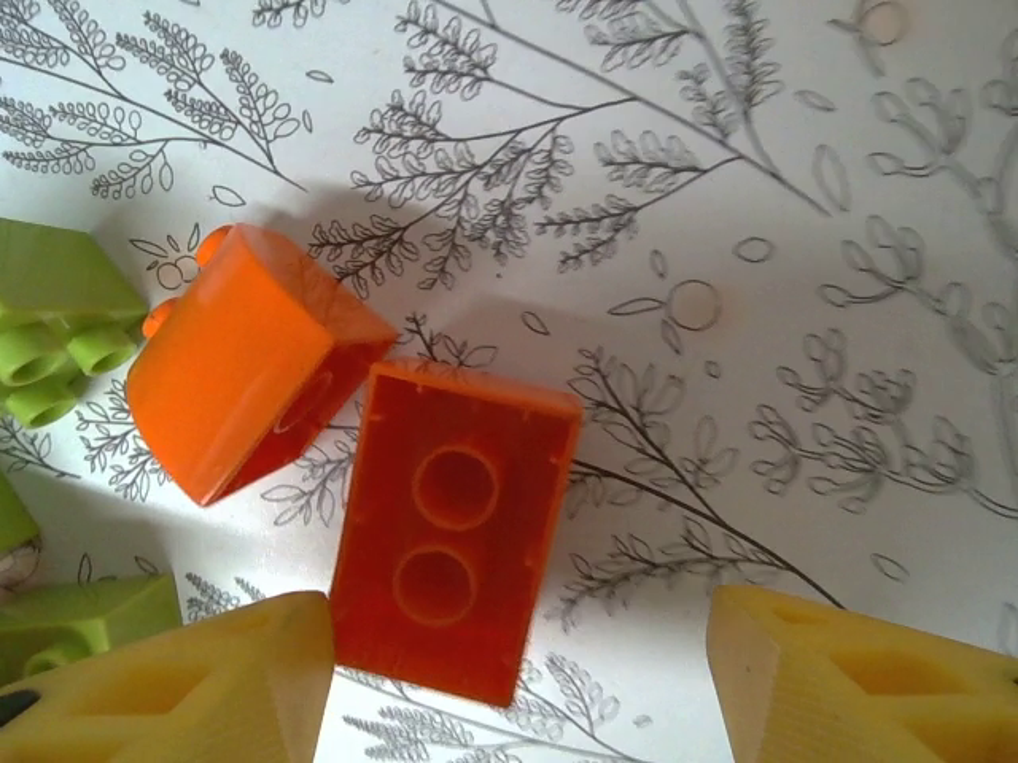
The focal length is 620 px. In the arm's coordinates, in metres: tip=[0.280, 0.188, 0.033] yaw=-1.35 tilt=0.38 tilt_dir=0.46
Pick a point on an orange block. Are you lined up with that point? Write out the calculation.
Orange block: pixel (465, 453)
Where the gripper would land: (521, 615)
Gap right in the image ~ -0.008 m
Gap up in the image ~ 0.024 m
Image right, in the arm's axes = (cos(yaw), sin(yaw)) = (cos(-1.35), sin(-1.35)) = (0.219, -0.976)
Image up, in the arm's axes = (-sin(yaw), cos(yaw)) = (0.976, 0.219)
Move = gap right * image right + gap up * image up = -0.008 * (0.219, -0.976) + 0.024 * (0.976, 0.219) = (0.022, 0.013) m
Goal = tip + move = (0.280, 0.188) + (0.022, 0.013) = (0.302, 0.201) m
Length of the move = sqrt(0.022**2 + 0.013**2) = 0.026 m
Lined up (within 0.02 m)? 0.026 >= 0.02, so no
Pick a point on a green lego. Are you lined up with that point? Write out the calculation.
Green lego: pixel (72, 313)
Where the gripper would land: (521, 615)
Gap right in the image ~ -0.071 m
Gap up in the image ~ 0.047 m
Image right, in the arm's axes = (cos(yaw), sin(yaw)) = (cos(-1.35), sin(-1.35)) = (0.219, -0.976)
Image up, in the arm's axes = (-sin(yaw), cos(yaw)) = (0.976, 0.219)
Move = gap right * image right + gap up * image up = -0.071 * (0.219, -0.976) + 0.047 * (0.976, 0.219) = (0.030, 0.080) m
Goal = tip + move = (0.280, 0.188) + (0.030, 0.080) = (0.310, 0.268) m
Length of the move = sqrt(0.030**2 + 0.080**2) = 0.085 m
Lined up (within 0.02 m)? 0.085 >= 0.02, so no
